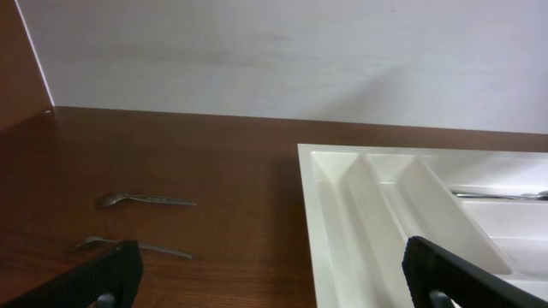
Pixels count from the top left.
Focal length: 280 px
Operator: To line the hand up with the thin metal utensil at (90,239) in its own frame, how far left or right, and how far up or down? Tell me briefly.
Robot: Move the gripper 20.7 centimeters left and 15.0 centimeters down.
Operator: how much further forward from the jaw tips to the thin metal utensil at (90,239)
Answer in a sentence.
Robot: The forward offset of the thin metal utensil at (90,239) from the gripper's fingertips along the tool axis is 16.4 centimeters.
